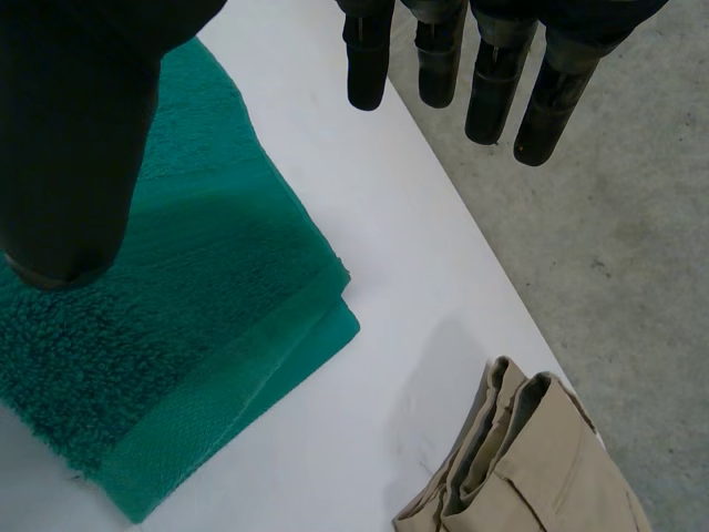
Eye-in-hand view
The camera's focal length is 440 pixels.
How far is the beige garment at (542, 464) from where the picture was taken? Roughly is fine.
~10in
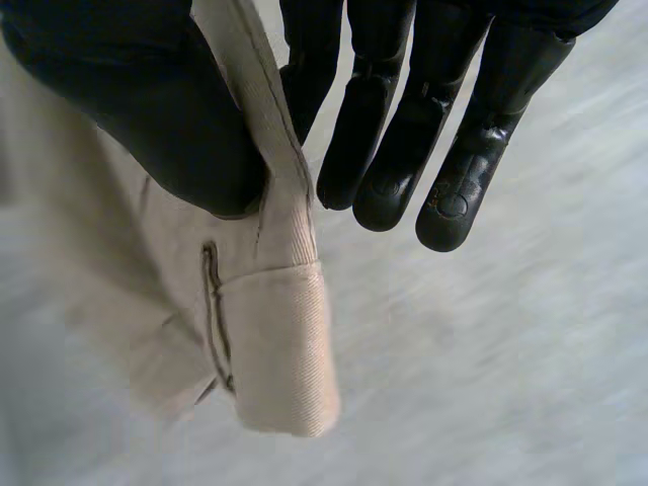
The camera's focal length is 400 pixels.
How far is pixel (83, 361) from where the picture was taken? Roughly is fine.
~20in
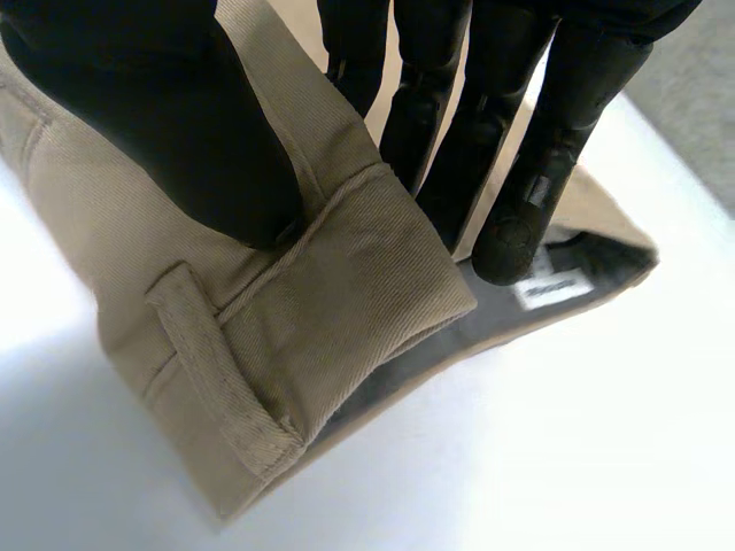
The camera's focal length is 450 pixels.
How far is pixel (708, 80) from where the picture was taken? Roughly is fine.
~22in
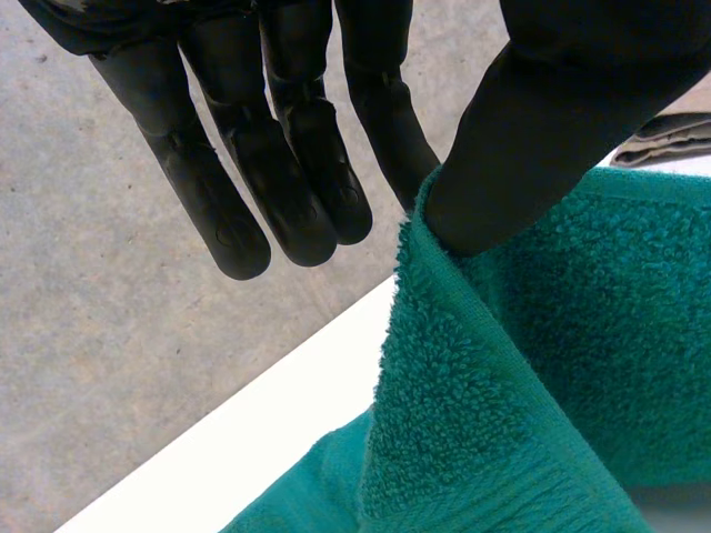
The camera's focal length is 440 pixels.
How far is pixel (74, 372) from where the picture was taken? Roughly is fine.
~22in
